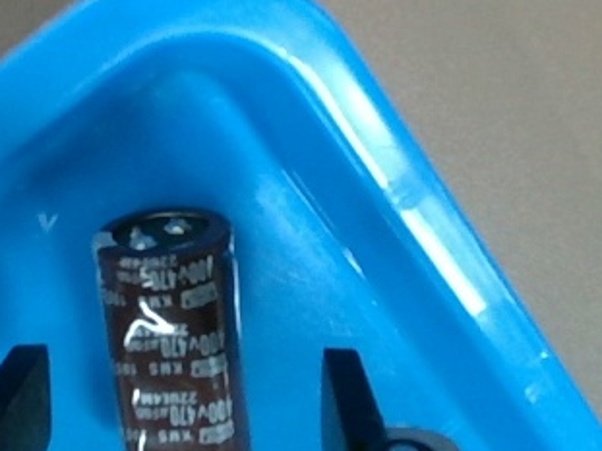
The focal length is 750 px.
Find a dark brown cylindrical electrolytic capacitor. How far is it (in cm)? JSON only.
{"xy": [171, 357], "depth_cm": 15.5}
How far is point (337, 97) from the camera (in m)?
0.143
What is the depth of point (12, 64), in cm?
12.7
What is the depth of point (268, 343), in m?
0.187
